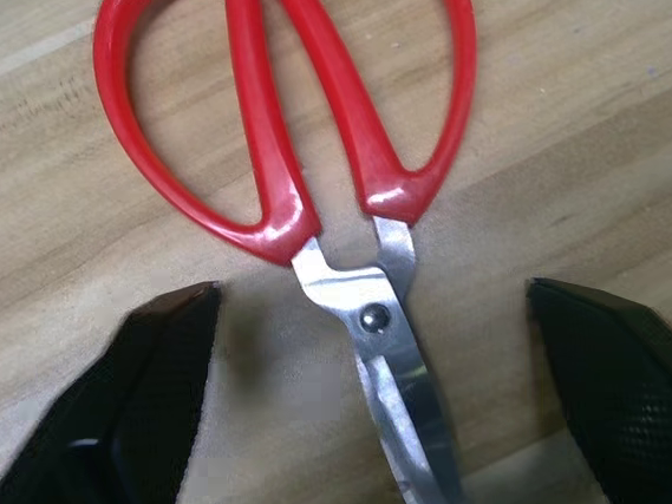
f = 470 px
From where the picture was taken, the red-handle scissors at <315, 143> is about 11.1 centimetres away.
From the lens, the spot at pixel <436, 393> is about 10.1 centimetres away.
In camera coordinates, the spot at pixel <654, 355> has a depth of 6.5 centimetres.
